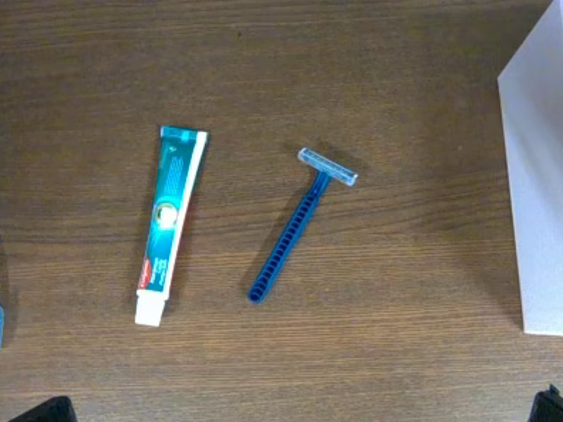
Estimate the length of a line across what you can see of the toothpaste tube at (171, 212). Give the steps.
Actual size ≈ 14.5 cm
Edges: (155, 326), (184, 129)
Apparent size = √((184 − 155)² + (326 − 129)²) = 199 px
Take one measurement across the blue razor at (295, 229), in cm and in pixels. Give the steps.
Actual size ≈ 11.1 cm
Edges: (259, 303), (330, 161)
Apparent size = √((330 − 259)² + (303 − 161)²) = 159 px
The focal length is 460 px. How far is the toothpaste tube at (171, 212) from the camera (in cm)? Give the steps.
Distance = focal length × actual size ÷ apparent size = 460 × 14.5 ÷ 199 = 33.5 cm
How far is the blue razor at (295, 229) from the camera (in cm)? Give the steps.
Distance = focal length × actual size ÷ apparent size = 460 × 11.1 ÷ 159 = 32.1 cm
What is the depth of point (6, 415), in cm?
32.4
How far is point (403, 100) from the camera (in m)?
0.35
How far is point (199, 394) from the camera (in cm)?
32.0
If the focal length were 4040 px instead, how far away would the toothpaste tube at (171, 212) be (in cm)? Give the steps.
Distance = focal length × actual size ÷ apparent size = 4040 × 14.5 ÷ 199 = 294.4 cm
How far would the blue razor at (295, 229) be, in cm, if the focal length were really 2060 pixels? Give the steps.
Distance = focal length × actual size ÷ apparent size = 2060 × 11.1 ÷ 159 = 143.8 cm
